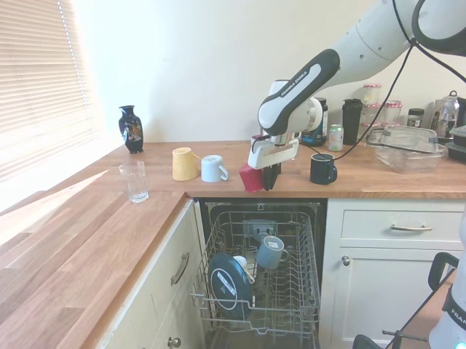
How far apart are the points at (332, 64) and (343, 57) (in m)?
0.03
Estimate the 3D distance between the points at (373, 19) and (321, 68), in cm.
11.9
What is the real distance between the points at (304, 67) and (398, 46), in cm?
17.7
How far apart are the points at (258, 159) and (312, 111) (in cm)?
20.3
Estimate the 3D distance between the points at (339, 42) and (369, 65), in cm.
7.6
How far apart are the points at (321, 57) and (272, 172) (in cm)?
41.2
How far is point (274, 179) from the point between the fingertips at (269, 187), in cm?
3.5
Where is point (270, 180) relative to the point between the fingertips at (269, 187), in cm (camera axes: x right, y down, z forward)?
0.1, -2.5, -2.8
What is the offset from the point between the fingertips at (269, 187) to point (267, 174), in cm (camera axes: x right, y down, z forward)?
-1.0, -4.6, -4.0
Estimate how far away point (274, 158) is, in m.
0.90
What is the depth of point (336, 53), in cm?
58.4
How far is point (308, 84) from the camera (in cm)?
62.4
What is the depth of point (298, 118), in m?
0.72
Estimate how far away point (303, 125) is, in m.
0.75
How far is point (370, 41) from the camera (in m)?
0.54
